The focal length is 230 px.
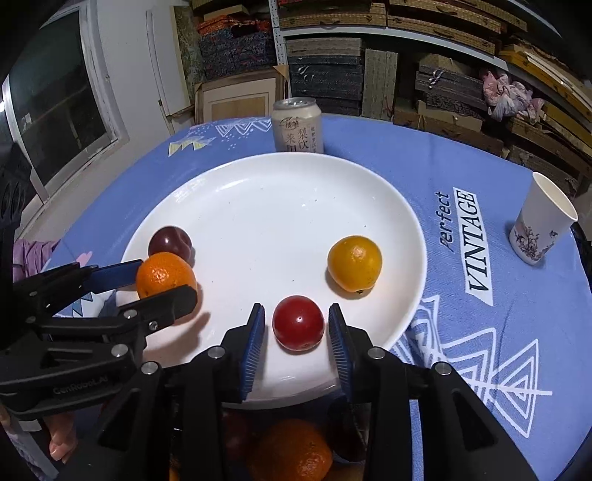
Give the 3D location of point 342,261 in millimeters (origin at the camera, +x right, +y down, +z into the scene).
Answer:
(28, 6, 142)

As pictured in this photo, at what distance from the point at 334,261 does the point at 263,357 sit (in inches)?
3.04

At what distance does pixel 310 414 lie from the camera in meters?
0.097

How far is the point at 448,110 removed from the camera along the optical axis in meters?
0.751

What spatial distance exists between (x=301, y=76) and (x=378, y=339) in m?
1.301

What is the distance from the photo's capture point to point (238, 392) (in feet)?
0.212

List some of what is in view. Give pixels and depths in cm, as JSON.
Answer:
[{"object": "red fruit", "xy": [298, 328], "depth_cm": 11.5}]

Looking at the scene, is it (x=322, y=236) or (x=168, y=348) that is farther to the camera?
(x=322, y=236)

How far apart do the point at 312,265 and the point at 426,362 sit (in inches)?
4.34

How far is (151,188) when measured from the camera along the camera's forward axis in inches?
12.31

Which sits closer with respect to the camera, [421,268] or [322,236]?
[421,268]

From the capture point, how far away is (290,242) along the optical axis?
196 mm

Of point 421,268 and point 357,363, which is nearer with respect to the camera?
point 357,363

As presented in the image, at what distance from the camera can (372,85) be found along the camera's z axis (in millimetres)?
873

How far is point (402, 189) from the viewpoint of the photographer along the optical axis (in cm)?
23.9

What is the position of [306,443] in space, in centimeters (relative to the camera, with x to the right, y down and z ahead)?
(0.4, 8.3, 7.3)

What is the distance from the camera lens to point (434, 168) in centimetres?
26.8

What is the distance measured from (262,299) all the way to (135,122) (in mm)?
1396
